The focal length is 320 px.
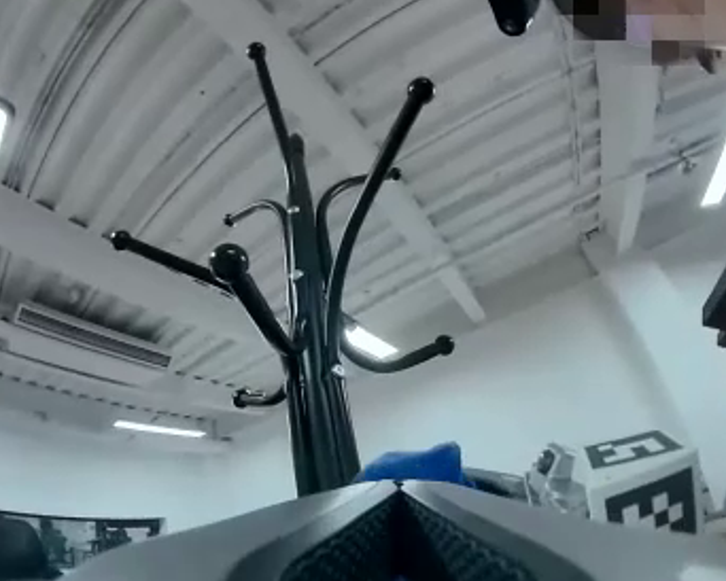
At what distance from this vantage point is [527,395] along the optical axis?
7.937ft

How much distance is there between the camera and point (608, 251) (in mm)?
2465

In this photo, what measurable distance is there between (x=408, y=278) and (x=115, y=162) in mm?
2152

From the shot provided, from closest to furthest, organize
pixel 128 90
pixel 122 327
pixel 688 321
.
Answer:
1. pixel 128 90
2. pixel 688 321
3. pixel 122 327

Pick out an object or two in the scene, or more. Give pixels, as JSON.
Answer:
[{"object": "blue cloth", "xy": [417, 465]}]

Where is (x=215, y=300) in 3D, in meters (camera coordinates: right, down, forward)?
(-1.154, 0.061, 2.432)

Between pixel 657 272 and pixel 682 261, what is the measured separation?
11.27 inches

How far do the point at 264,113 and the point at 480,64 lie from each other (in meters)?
1.120

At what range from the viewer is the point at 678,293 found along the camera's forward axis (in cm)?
203.6

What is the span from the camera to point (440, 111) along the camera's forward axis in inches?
64.71

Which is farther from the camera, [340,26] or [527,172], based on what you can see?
[527,172]

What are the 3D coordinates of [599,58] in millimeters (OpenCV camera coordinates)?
(1294, -1367, 1360)

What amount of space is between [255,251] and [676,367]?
3.397m

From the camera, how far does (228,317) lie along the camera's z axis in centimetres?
249.4

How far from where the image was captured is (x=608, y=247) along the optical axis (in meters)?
2.478

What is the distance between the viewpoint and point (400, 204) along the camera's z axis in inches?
71.66

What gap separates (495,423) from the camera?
96.74 inches
